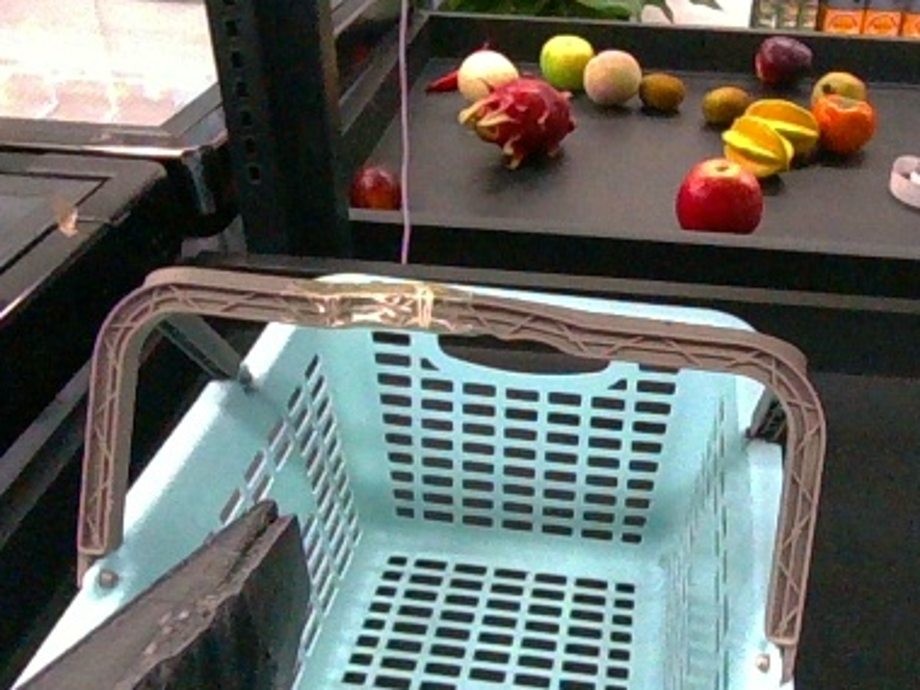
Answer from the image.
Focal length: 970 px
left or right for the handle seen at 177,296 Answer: I'd say left.
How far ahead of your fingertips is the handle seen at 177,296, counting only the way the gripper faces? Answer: The handle seen at 177,296: 26.6 centimeters.
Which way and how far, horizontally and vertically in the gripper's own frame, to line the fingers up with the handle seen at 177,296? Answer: You'd move 17.4 centimeters to the left and 10.8 centimeters down.
